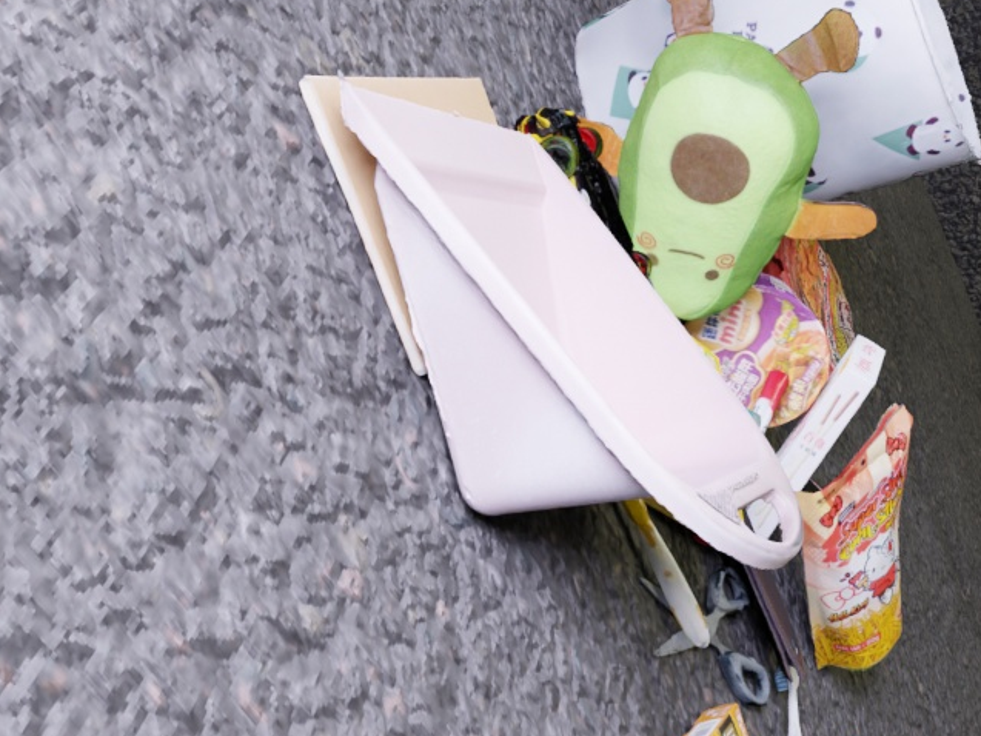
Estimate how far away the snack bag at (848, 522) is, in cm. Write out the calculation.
Edges: (890, 406), (876, 664)
Actual size ≈ 20.1 cm
Size in pixels = √((890 - 876)² + (664 - 406)²) = 258 px
Focal length ≈ 1410 px
Depth = focal length × actual size / size in pixels = 1410 × 20.1 / 258 = 109.8 cm
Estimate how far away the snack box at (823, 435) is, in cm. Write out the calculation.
Edges: (876, 344), (751, 527)
Actual size ≈ 16.6 cm
Size in pixels = √((876 - 751)² + (527 - 344)²) = 222 px
Depth = focal length × actual size / size in pixels = 1410 × 16.6 / 222 = 105.4 cm
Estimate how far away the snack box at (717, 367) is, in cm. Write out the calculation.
Edges: (709, 345), (661, 515)
Actual size ≈ 11.8 cm
Size in pixels = √((709 - 661)² + (515 - 345)²) = 177 px
Depth = focal length × actual size / size in pixels = 1410 × 11.8 / 177 = 94.0 cm
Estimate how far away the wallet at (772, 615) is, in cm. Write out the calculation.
Edges: (752, 566), (800, 682)
Actual size ≈ 8.9 cm
Size in pixels = √((800 - 752)² + (682 - 566)²) = 126 px
Depth = focal length × actual size / size in pixels = 1410 × 8.9 / 126 = 99.6 cm
